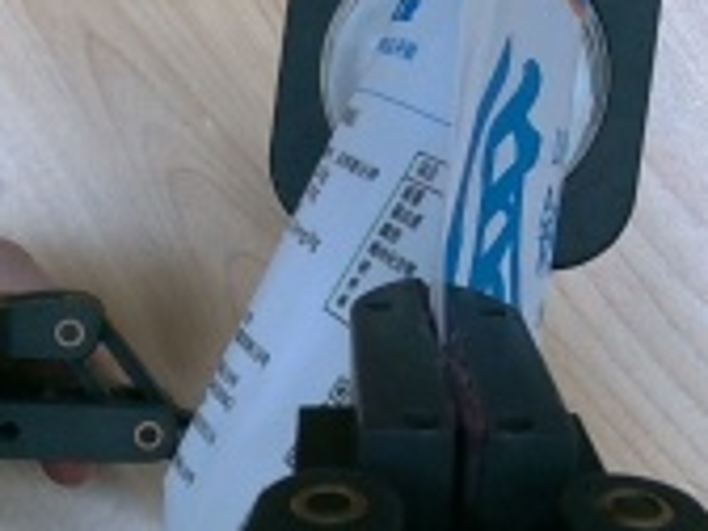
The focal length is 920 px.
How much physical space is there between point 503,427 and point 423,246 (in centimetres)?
5.3

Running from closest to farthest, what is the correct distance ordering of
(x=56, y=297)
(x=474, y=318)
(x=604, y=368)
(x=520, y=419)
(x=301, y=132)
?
(x=520, y=419) → (x=474, y=318) → (x=56, y=297) → (x=301, y=132) → (x=604, y=368)

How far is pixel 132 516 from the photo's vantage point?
0.263 metres

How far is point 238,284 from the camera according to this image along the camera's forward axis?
265 millimetres

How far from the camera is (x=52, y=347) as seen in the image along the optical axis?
15.1cm

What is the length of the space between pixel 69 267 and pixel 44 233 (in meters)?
0.012

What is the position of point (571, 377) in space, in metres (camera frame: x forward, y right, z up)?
(0.262, 0.062, -0.032)

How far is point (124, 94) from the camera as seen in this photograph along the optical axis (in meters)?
0.267

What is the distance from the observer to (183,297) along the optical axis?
10.42 inches

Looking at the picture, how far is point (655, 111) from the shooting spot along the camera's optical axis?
26.4 cm

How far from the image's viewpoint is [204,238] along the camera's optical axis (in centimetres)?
26.5

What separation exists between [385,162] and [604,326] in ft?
0.484

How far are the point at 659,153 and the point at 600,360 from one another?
0.061 m

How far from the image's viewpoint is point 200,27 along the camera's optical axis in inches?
10.54

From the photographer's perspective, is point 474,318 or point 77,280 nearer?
point 474,318

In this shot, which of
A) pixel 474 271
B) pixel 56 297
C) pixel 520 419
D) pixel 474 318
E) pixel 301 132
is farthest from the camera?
pixel 301 132

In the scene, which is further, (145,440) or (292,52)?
(292,52)

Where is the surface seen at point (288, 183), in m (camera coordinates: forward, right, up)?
(0.183, -0.013, 0.016)

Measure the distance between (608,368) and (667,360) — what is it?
17 mm

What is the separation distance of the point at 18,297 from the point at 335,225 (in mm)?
56

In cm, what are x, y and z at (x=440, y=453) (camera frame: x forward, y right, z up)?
(7.8, 0.7, -1.6)

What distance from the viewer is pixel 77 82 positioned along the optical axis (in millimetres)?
268
